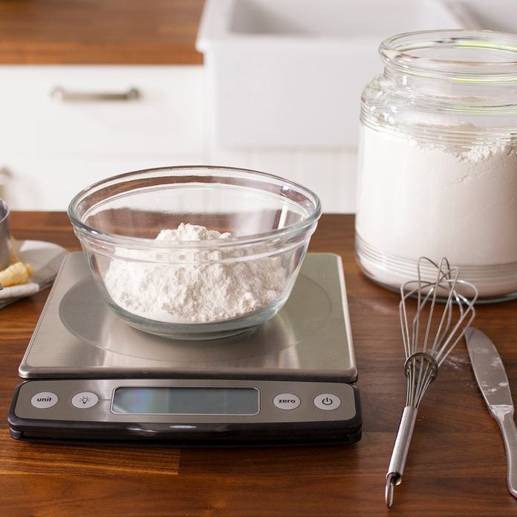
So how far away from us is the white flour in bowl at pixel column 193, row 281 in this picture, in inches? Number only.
27.3
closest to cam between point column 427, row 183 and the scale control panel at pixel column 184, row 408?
scale control panel at pixel column 184, row 408
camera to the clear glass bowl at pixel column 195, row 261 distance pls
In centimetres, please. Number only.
68.5
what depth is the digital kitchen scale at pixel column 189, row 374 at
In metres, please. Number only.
0.676
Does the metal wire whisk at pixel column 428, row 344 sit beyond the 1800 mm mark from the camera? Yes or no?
no
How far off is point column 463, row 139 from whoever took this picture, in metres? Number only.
0.768
